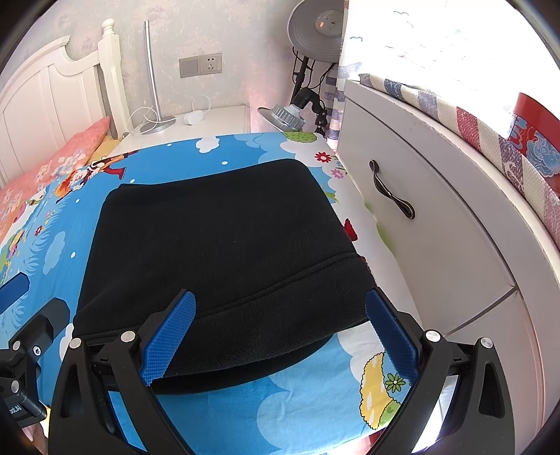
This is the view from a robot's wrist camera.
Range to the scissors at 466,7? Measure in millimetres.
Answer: no scissors in view
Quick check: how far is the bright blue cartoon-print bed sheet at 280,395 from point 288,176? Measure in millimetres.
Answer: about 237 mm
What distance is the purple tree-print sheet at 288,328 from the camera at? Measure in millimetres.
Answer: no purple tree-print sheet in this image
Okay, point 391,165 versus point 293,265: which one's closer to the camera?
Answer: point 293,265
